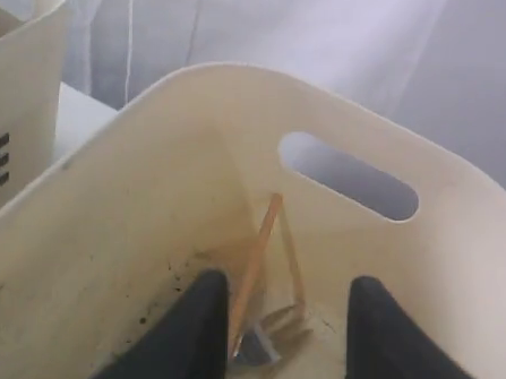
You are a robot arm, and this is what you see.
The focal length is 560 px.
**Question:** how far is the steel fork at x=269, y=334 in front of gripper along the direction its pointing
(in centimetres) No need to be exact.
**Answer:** Around 18 centimetres

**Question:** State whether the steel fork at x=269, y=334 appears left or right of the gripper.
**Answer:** Left

